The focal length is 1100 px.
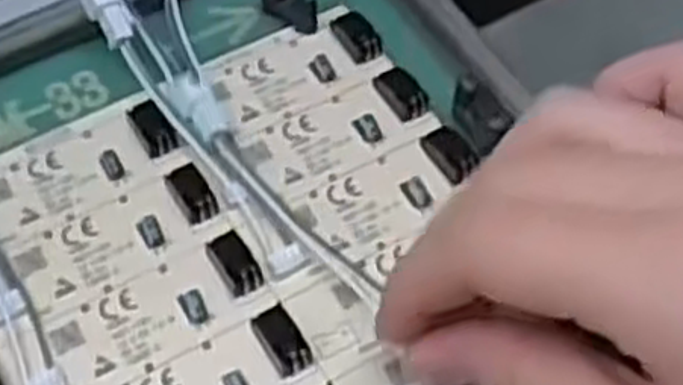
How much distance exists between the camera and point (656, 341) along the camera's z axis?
0.645 feet

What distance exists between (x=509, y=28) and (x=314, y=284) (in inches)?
8.96

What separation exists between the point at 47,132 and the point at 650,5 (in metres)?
0.28

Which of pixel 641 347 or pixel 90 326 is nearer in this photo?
pixel 641 347

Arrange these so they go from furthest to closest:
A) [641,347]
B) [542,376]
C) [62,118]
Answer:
[62,118] > [542,376] > [641,347]

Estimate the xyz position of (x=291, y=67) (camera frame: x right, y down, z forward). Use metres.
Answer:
(-0.014, -0.036, 0.314)

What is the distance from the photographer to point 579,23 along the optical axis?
0.46 m

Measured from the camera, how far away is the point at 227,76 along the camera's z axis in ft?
1.02

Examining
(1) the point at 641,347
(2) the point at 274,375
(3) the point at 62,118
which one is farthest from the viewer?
(3) the point at 62,118

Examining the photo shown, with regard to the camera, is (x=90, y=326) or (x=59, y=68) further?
(x=59, y=68)

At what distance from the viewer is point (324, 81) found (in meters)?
0.31

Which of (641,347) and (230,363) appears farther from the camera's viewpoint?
(230,363)

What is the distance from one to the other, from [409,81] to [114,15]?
84 mm

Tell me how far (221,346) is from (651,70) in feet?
0.39

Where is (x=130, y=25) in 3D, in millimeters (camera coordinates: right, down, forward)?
(-58, -46, 300)

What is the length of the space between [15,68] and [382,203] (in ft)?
0.37

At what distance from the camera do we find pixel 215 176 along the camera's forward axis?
0.946 feet

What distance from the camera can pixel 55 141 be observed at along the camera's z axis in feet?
0.98

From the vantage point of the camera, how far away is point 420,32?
31.4 centimetres

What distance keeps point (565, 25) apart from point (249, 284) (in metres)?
0.24

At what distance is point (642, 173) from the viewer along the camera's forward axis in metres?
0.20

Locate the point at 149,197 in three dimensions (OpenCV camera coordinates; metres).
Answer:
(-0.051, 0.001, 0.289)

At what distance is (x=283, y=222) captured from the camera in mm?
281
